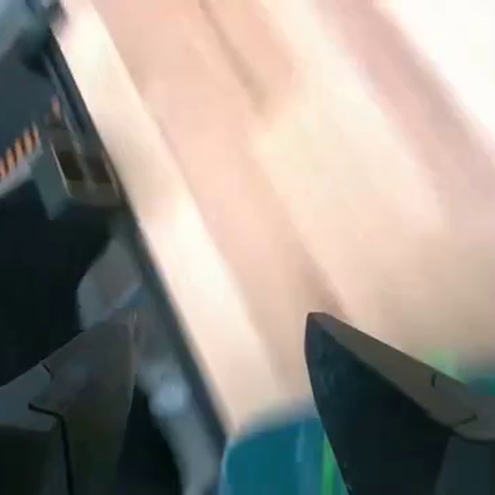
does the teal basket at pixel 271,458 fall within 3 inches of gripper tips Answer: No
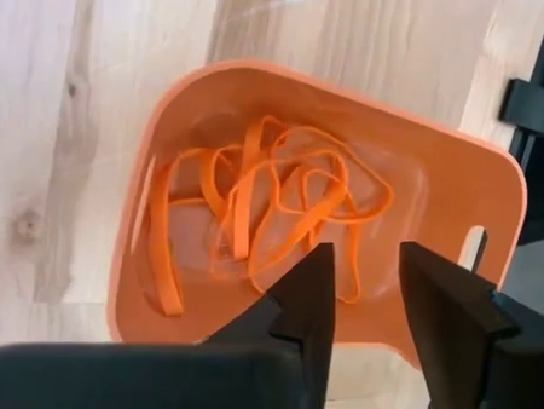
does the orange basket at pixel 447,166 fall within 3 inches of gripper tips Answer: No
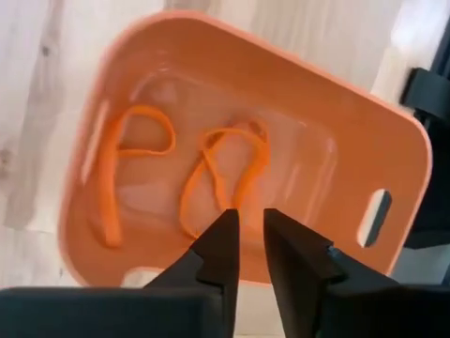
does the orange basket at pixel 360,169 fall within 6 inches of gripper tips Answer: Yes
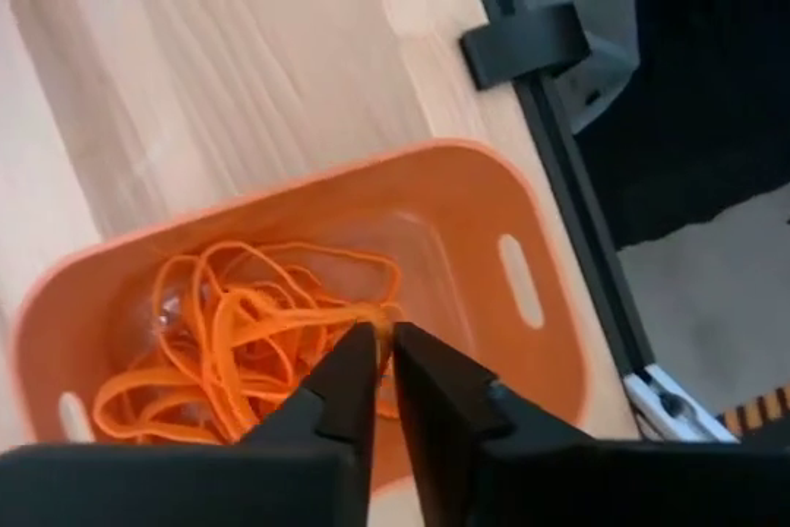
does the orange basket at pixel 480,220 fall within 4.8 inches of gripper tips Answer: Yes
